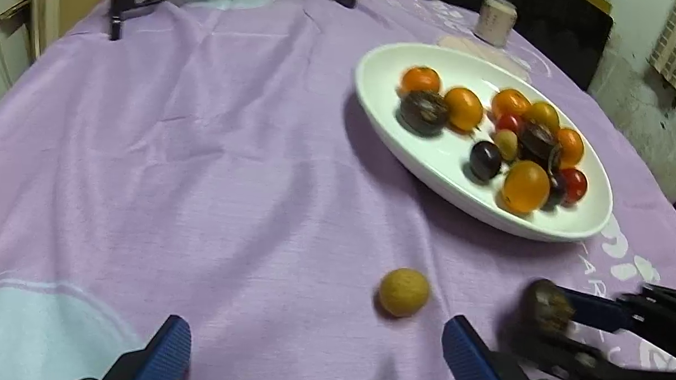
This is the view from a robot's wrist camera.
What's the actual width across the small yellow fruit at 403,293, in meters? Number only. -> 0.025
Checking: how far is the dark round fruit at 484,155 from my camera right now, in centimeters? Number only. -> 21.9
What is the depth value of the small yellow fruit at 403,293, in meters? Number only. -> 0.156
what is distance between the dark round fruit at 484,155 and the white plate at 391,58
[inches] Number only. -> 5.5
